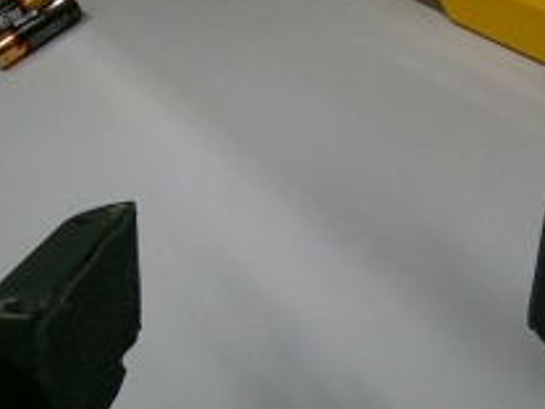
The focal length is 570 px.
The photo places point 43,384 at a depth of 2.5 inches.
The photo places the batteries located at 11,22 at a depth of 10.7 inches.
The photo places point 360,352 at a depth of 6.3 inches.
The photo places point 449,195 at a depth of 7.5 inches.
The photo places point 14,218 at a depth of 8.1 inches.
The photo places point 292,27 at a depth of 10.4 inches.
